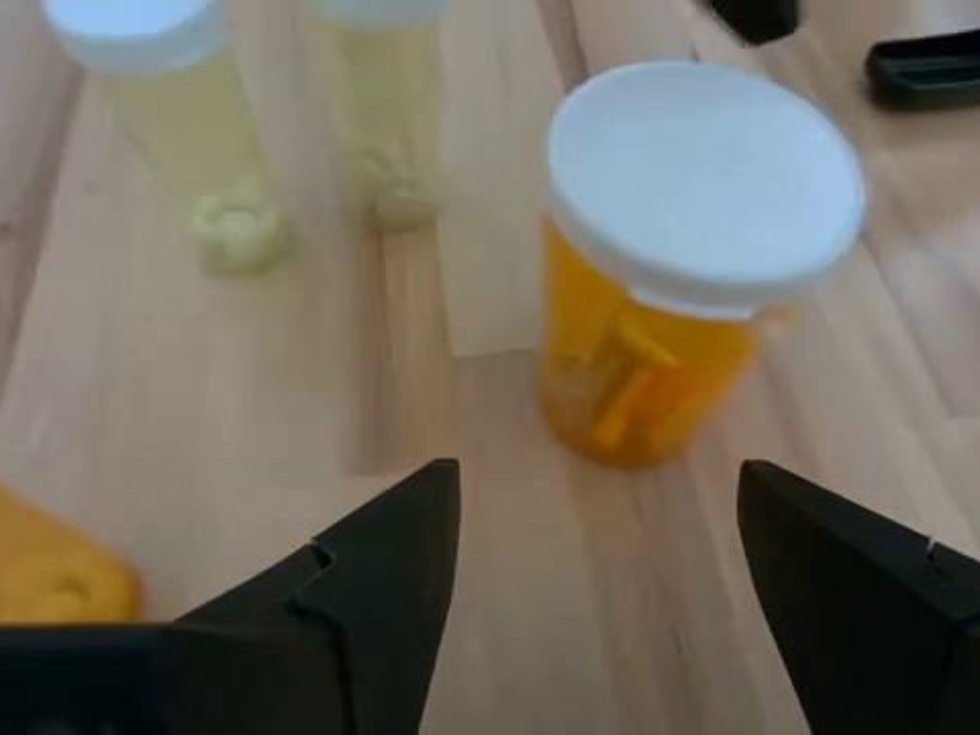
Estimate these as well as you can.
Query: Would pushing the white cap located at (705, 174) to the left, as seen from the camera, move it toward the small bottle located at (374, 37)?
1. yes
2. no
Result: 1.
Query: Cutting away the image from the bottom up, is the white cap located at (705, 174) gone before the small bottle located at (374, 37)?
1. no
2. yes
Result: 2.
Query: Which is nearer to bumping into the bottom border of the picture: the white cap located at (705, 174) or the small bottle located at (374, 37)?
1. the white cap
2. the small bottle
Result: 1.
